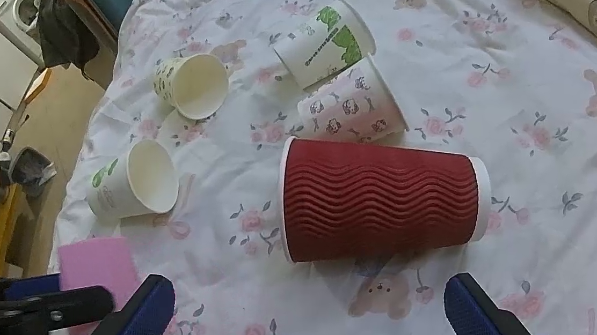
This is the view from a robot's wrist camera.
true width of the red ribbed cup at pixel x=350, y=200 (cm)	7
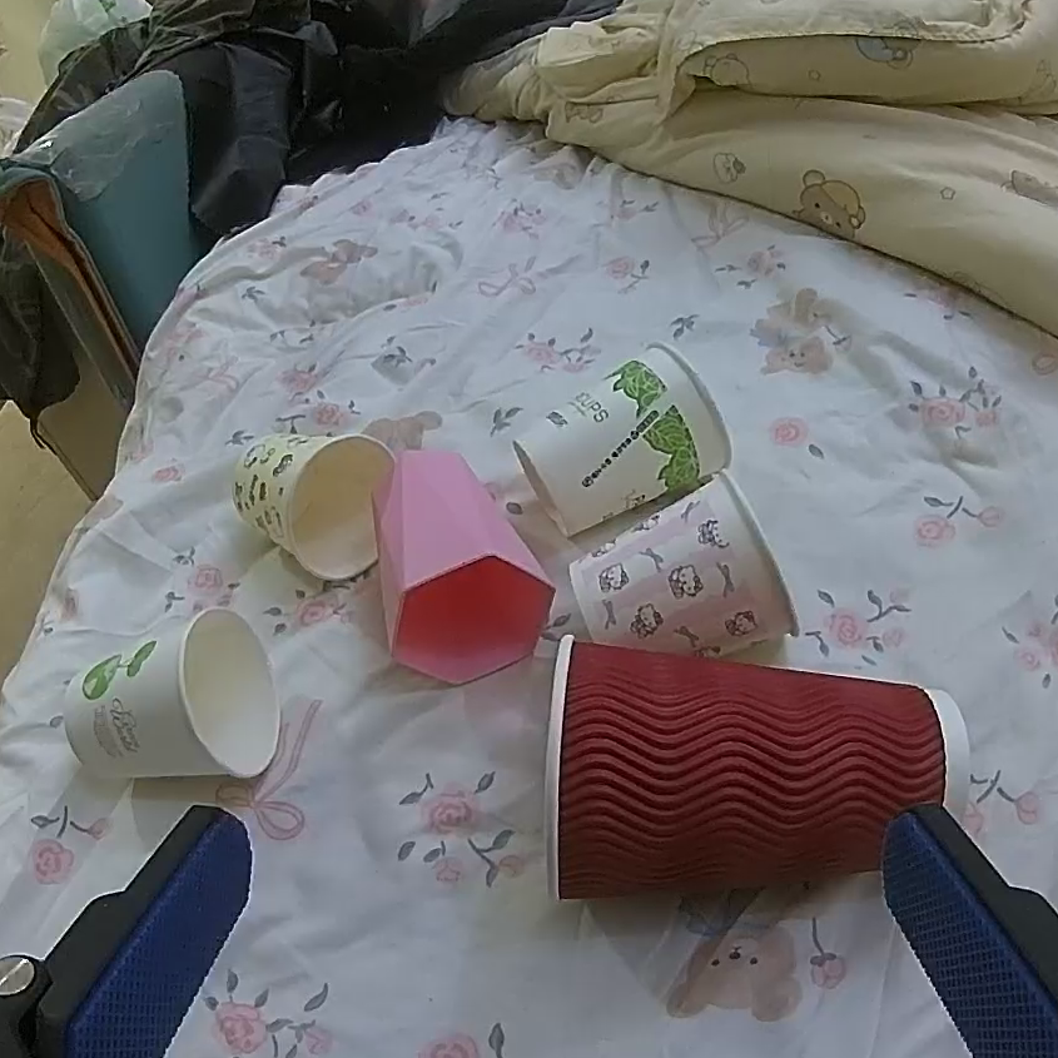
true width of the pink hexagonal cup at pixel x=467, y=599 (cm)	6
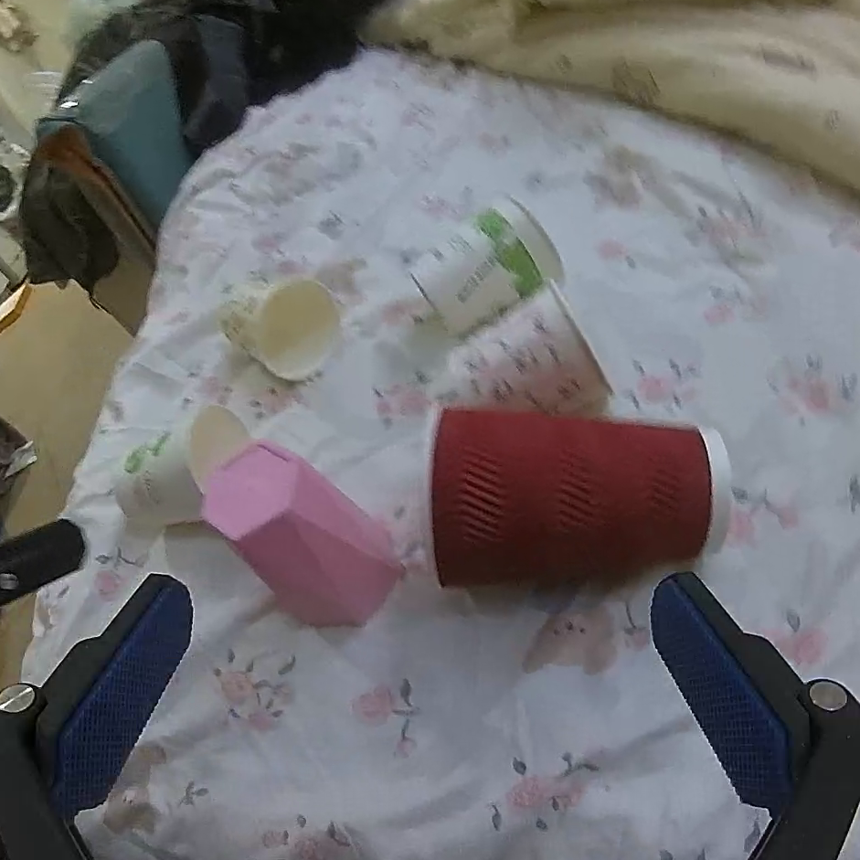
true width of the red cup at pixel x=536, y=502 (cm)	7
